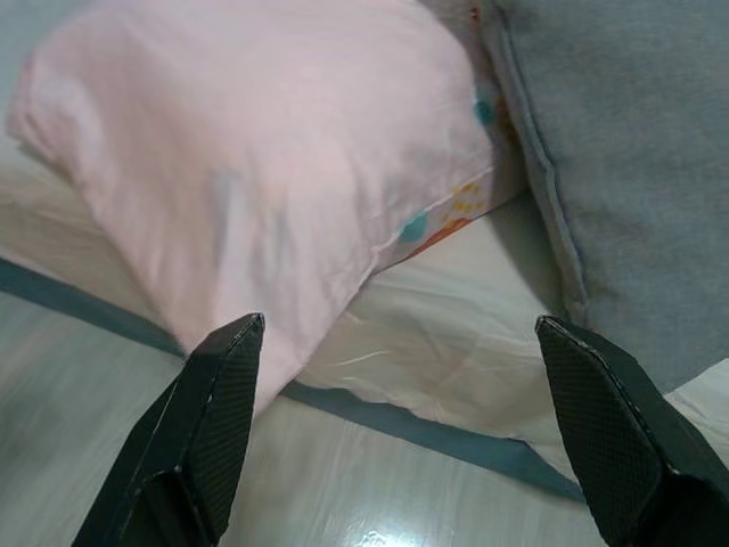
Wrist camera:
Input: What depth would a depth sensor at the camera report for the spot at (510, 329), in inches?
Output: 14.3 inches
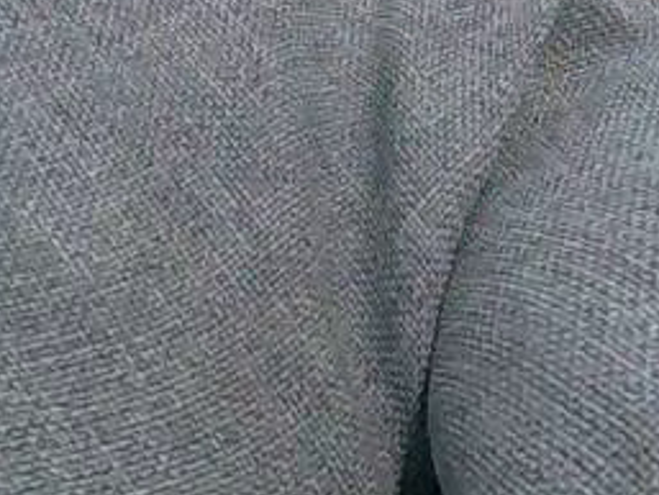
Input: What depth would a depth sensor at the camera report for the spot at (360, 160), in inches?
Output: 4.6 inches
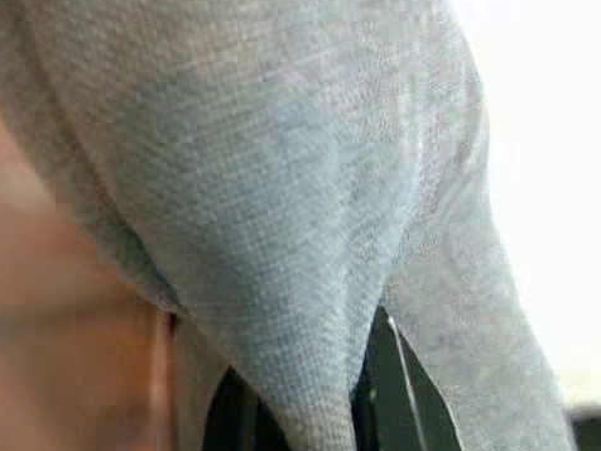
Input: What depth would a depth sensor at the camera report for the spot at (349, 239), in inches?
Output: 2.6 inches
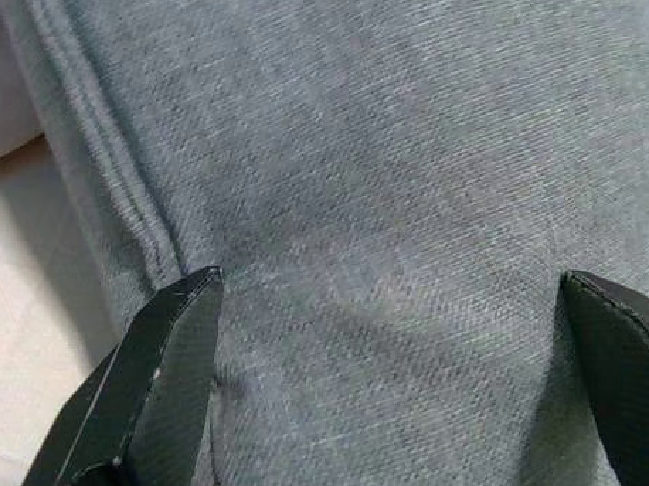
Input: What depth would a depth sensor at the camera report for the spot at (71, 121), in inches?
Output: 4.4 inches
